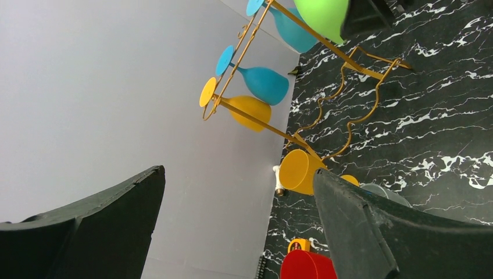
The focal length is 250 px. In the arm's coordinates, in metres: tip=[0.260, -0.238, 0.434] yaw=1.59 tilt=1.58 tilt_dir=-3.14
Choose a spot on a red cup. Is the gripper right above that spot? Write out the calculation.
Red cup: pixel (305, 264)
Where the gripper would land: right of the picture
Offset right in the picture ≈ -0.216 m
Offset up in the picture ≈ 0.037 m
Picture right, in the arm's axes = (cos(yaw), sin(yaw)) = (cos(1.59), sin(1.59)) = (-0.019, 1.000)
Picture up, in the arm's axes = (-sin(yaw), cos(yaw)) = (-1.000, -0.019)
Move = offset right × picture right + offset up × picture up = -0.216 × (-0.019, 1.000) + 0.037 × (-1.000, -0.019) = (-0.033, -0.217) m
Goal = tip + move = (0.260, -0.238) + (-0.033, -0.217) = (0.227, -0.455) m
Length of the move = √((-0.033)² + (-0.217)²) = 0.219 m
Lined up (within 0.02 m)? 0.219 ≥ 0.02, so no
